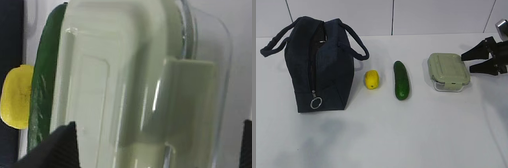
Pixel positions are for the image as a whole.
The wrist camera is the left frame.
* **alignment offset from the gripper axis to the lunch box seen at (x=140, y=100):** 0.007 m to the left, then 0.009 m up
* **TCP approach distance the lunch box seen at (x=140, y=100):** 0.017 m
